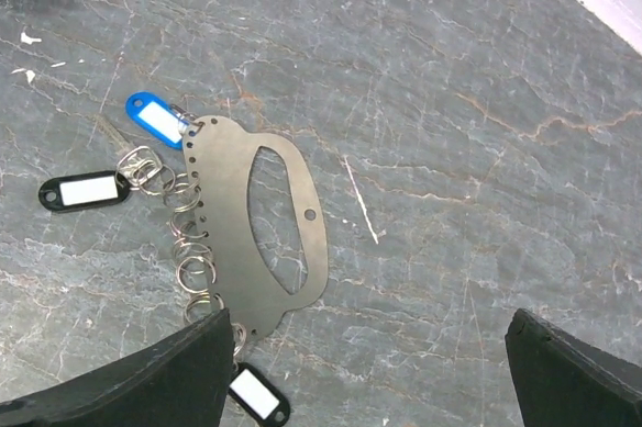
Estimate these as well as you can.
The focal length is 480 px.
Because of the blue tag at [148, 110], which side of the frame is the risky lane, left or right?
Left.
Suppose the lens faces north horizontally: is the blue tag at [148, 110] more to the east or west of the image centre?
West.
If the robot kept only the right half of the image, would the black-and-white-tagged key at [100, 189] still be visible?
No.
